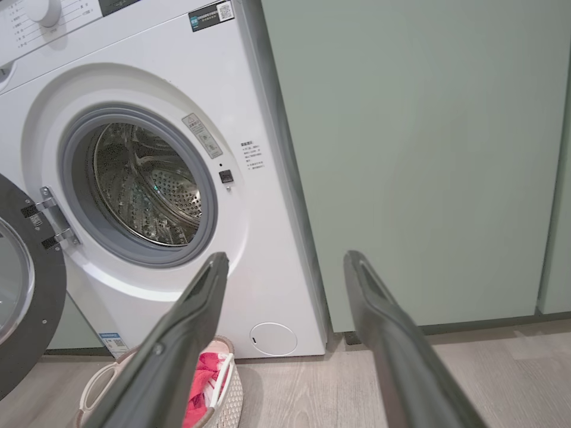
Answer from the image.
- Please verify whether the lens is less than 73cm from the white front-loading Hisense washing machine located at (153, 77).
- yes
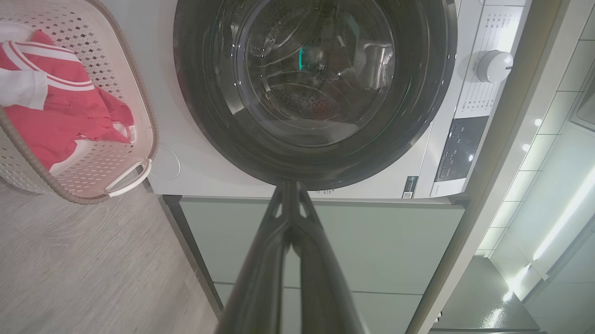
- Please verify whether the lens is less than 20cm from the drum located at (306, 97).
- no
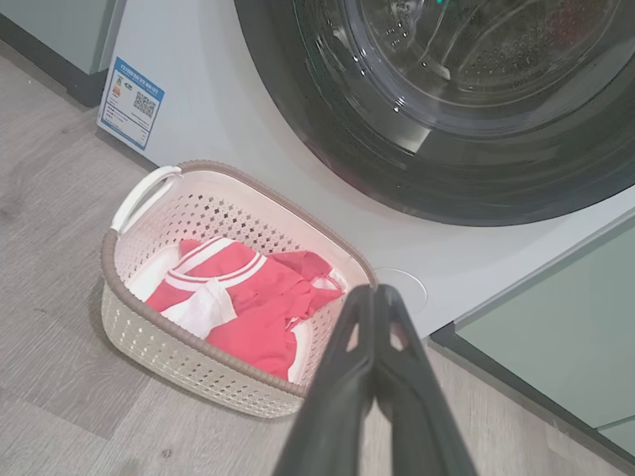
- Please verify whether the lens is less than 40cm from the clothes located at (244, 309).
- no
